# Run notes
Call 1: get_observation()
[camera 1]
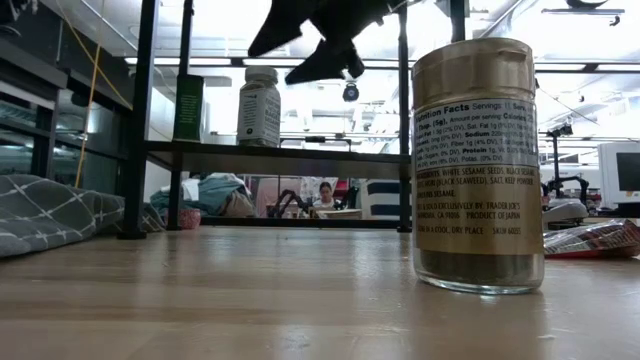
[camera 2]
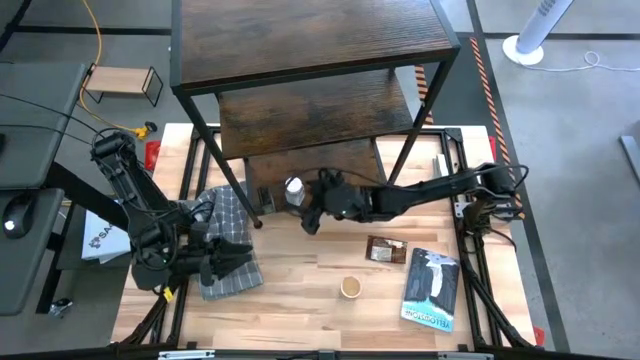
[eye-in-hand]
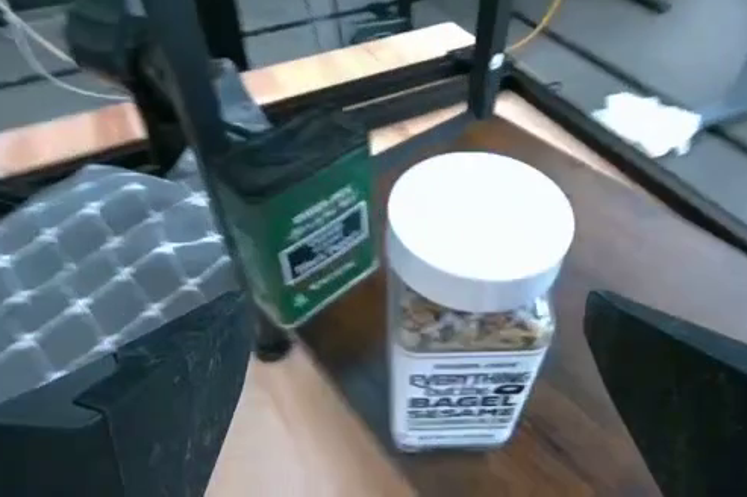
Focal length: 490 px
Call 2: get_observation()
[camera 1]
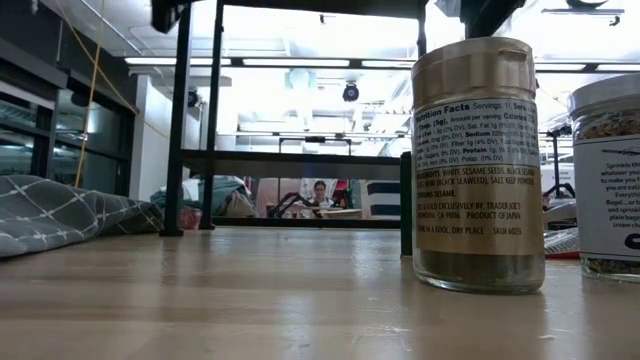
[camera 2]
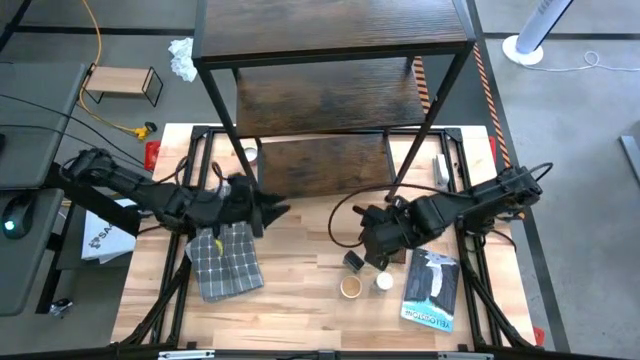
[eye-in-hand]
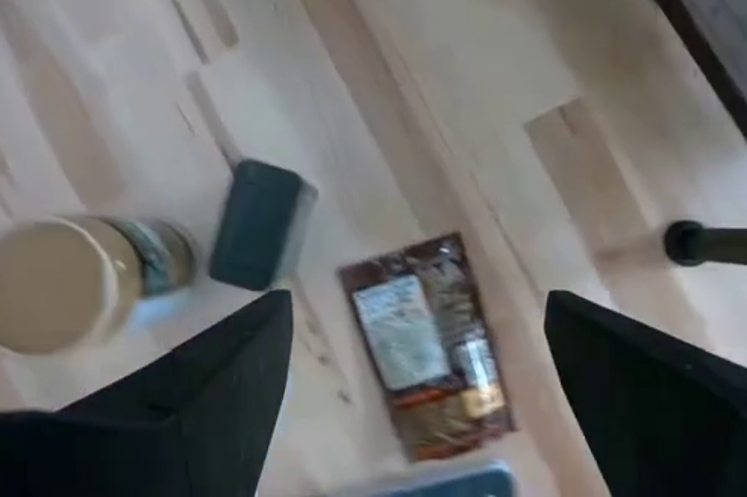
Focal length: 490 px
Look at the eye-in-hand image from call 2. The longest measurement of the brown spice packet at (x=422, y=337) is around 0.130 m.
